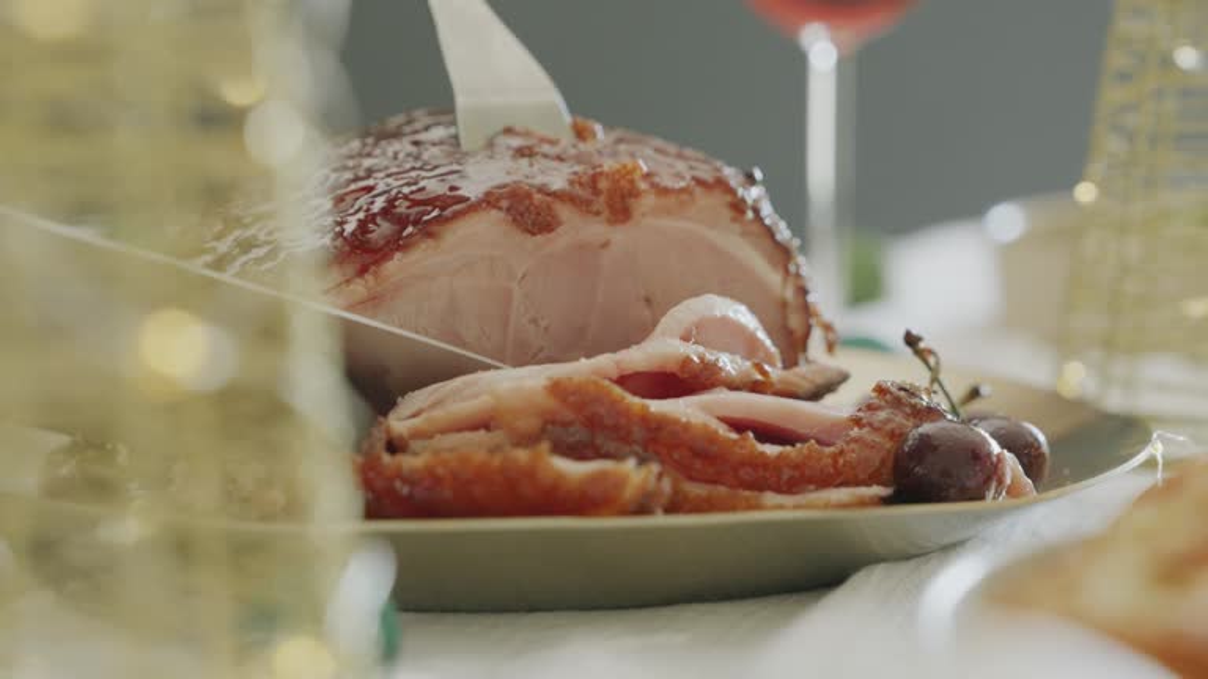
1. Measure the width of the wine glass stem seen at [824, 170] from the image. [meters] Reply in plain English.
roughly 0.010 metres
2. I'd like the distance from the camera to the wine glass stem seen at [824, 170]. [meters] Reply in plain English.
Depth: 0.651 metres.
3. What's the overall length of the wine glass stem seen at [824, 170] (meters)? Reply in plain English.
Estimated 0.090 metres.
